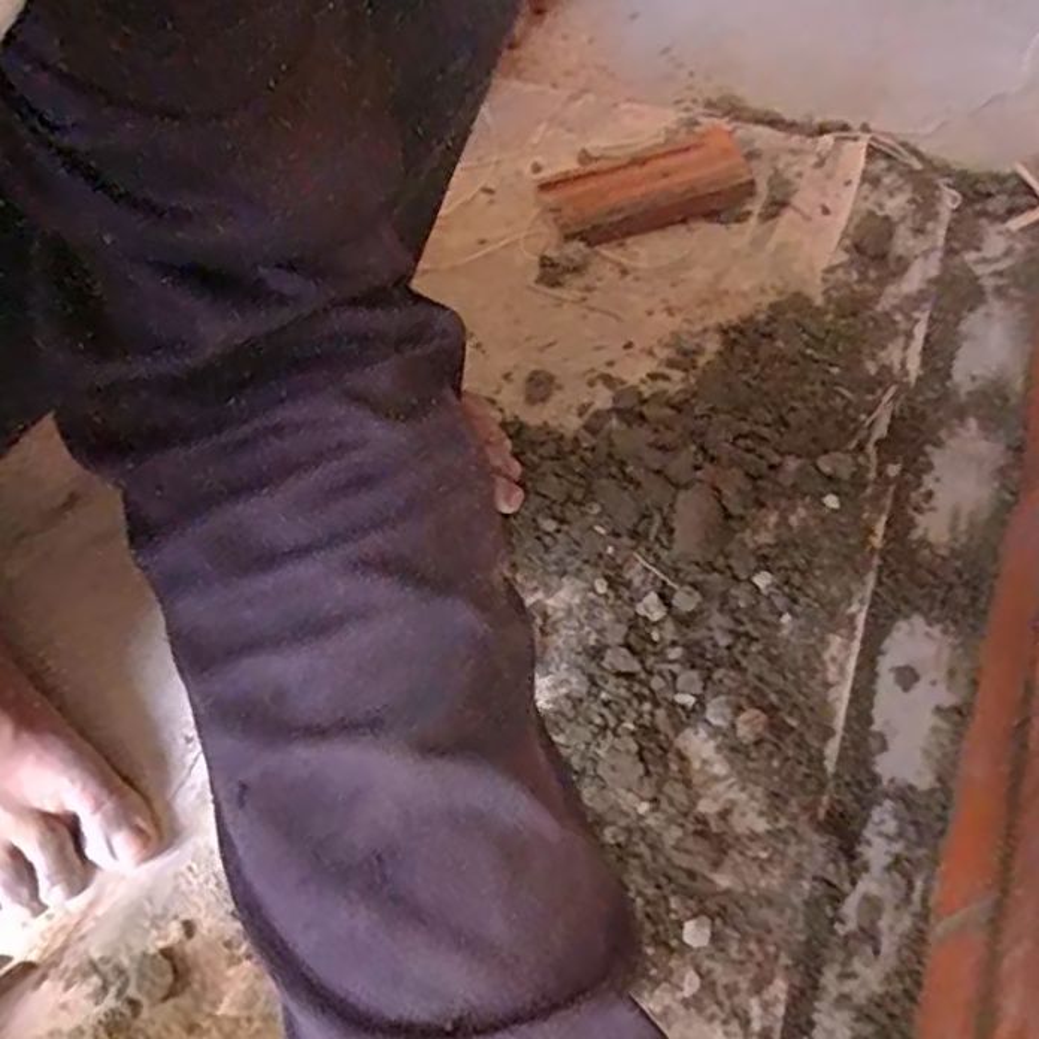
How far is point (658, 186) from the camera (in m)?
0.643
